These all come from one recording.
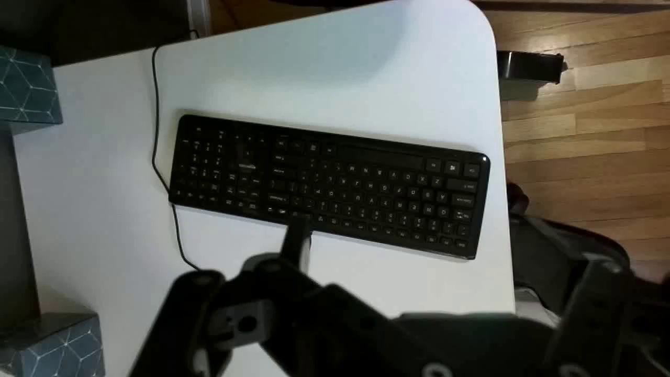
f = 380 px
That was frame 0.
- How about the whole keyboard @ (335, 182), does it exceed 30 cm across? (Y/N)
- N.
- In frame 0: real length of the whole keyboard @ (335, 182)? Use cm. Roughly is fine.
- 45 cm.
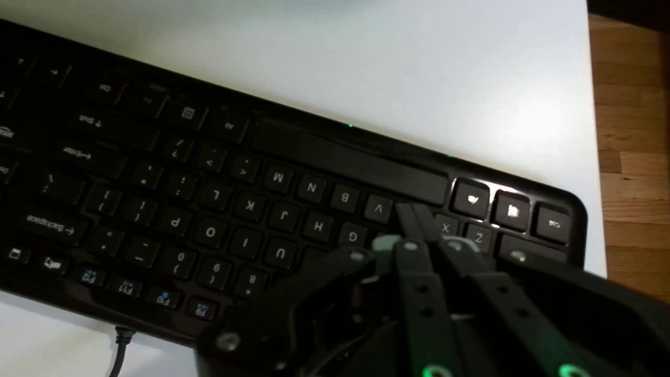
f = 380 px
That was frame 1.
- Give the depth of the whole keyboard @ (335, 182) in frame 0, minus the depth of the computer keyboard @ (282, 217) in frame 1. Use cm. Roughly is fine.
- 33 cm.
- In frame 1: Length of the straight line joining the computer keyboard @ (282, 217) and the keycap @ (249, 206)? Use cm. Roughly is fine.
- 2 cm.
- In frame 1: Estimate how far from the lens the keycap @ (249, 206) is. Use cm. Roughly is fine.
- 20 cm.
